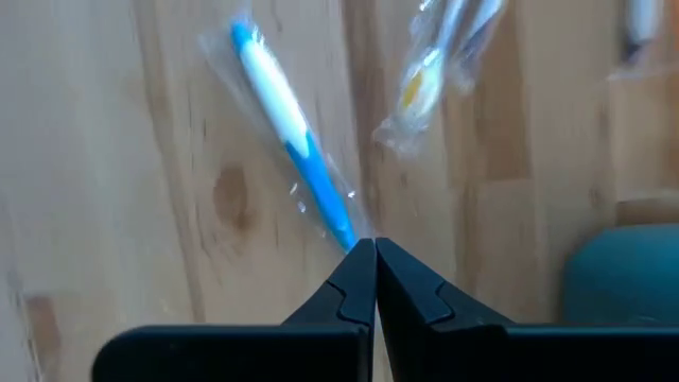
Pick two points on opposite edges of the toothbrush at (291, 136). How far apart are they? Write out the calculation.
Real size ≈ 1.4 cm
Endpoints: (282, 142), (308, 128)
Size in pixels = √((308 - 282)² + (142 - 128)²) = 30 px
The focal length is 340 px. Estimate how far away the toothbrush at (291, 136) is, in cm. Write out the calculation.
Depth = focal length · real size / size in pixels = 340 · 1.4 / 30 = 15.9 cm
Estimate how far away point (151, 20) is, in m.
0.161
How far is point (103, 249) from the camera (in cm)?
17.0
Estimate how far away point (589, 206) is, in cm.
17.9
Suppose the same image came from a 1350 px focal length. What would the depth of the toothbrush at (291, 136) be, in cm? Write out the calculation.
Depth = focal length · real size / size in pixels = 1350 · 1.4 / 30 = 63.0 cm
